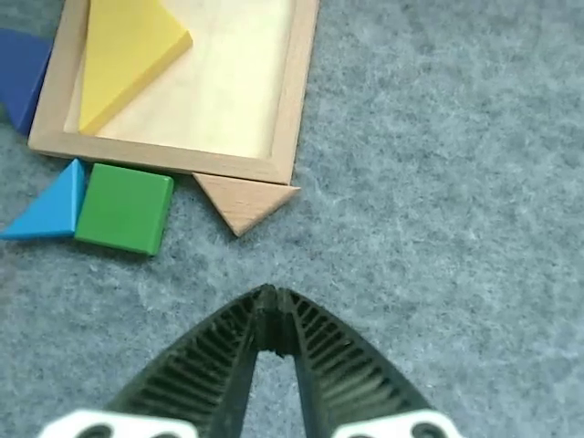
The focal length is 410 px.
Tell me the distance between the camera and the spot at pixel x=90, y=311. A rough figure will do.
approximately 18cm
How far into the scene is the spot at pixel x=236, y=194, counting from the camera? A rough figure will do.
approximately 18cm
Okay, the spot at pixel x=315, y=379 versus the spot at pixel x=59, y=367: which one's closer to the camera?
the spot at pixel x=315, y=379
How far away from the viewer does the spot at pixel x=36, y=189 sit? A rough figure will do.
approximately 19cm
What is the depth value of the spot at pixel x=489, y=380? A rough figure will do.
approximately 17cm
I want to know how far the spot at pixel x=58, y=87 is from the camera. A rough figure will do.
approximately 19cm
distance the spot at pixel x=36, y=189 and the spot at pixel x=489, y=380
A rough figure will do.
approximately 22cm
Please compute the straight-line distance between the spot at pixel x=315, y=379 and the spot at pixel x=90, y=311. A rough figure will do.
approximately 13cm
